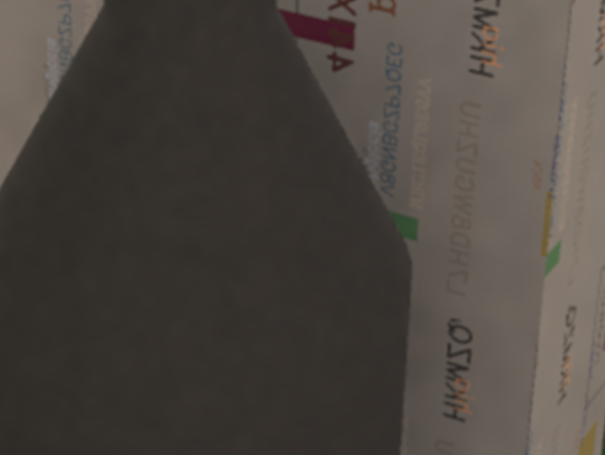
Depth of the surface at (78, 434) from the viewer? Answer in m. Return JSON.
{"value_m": 0.337}
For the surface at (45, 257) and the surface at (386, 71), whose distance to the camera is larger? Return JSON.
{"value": "surface at (386, 71)"}
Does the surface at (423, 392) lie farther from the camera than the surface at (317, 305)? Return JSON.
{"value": true}
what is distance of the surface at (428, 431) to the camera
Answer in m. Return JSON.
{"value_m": 0.423}
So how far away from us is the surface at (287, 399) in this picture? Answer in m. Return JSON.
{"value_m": 0.334}
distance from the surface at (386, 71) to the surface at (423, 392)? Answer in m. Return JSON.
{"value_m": 0.077}
